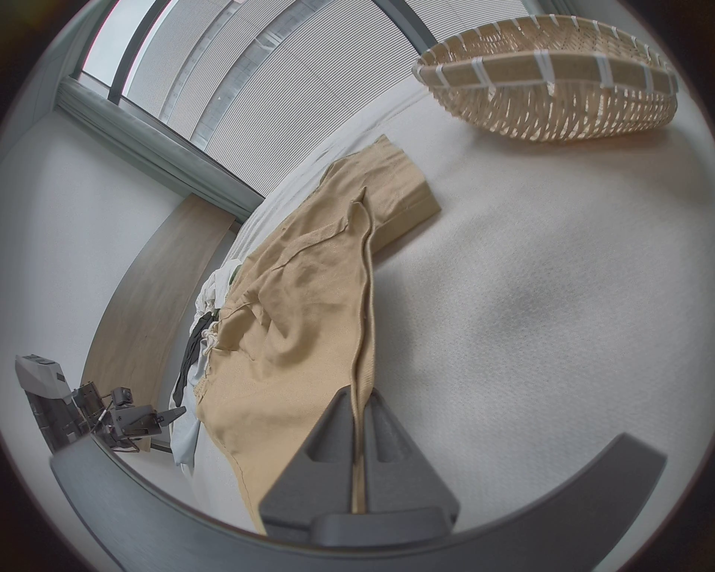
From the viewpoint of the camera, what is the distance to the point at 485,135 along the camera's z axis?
4.84 inches

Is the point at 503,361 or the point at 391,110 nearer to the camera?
the point at 503,361

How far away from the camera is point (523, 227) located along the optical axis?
0.078 m

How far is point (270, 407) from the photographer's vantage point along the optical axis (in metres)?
0.120

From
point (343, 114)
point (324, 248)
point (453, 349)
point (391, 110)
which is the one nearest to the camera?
point (453, 349)

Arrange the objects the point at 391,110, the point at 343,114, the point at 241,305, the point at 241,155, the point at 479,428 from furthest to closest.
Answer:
the point at 241,155 → the point at 343,114 → the point at 391,110 → the point at 241,305 → the point at 479,428

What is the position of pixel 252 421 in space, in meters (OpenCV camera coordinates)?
(-0.087, 0.112, 0.128)

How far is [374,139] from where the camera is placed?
302mm

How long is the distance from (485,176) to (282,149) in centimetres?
128.2

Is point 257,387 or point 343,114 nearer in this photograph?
point 257,387

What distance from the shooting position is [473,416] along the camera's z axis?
2.50 inches

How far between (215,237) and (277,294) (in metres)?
1.298

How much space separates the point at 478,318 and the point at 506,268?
0.093ft

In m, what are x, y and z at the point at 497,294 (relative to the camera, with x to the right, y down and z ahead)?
(0.066, 0.003, 0.077)

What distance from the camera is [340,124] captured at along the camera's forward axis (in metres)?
0.881

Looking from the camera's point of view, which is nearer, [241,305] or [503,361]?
[503,361]

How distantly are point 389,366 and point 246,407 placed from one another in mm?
136

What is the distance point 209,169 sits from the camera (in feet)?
3.009

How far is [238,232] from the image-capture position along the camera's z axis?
1.189 meters

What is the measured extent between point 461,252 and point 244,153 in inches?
56.94

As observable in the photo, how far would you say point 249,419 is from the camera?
0.428 ft

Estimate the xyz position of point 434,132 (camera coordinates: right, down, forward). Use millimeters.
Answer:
(93, -184, 182)

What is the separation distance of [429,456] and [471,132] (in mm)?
252
